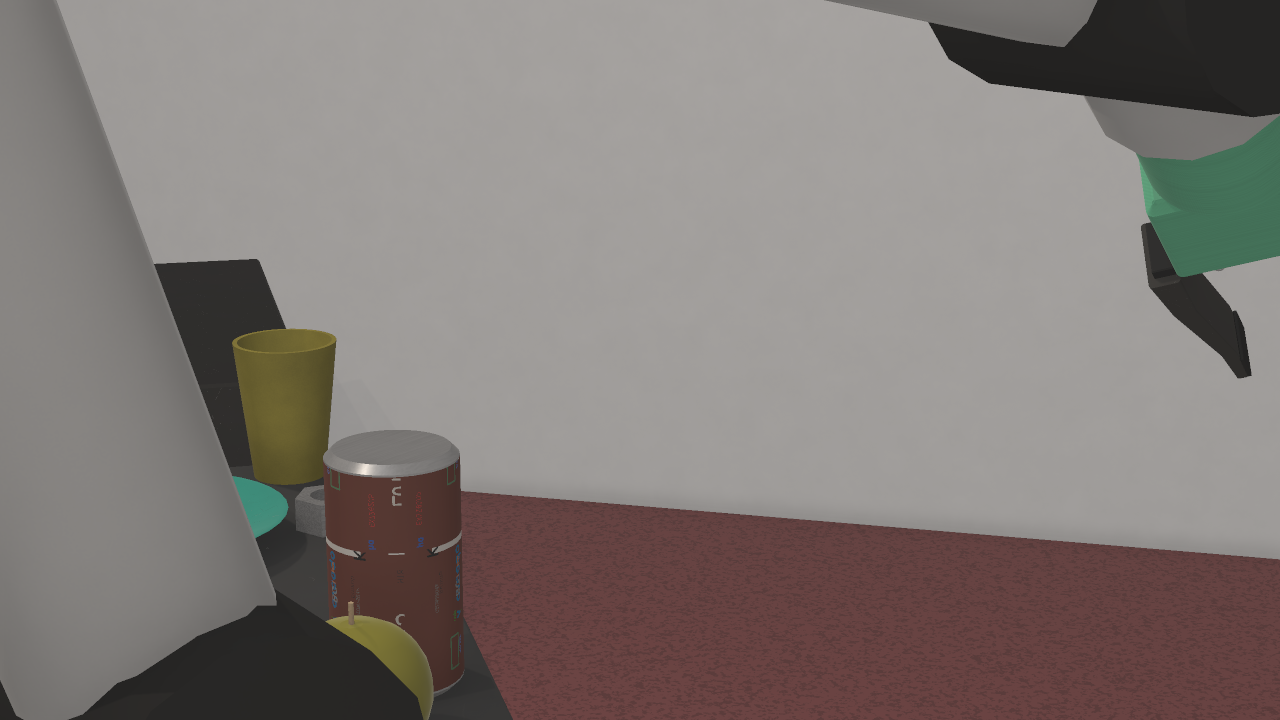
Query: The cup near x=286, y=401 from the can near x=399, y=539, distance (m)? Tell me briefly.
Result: roughly 0.36 metres
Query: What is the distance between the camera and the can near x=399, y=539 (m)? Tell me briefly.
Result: Looks like 0.93 metres.
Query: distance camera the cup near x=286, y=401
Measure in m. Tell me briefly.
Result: The cup near x=286, y=401 sits about 1.27 metres away.
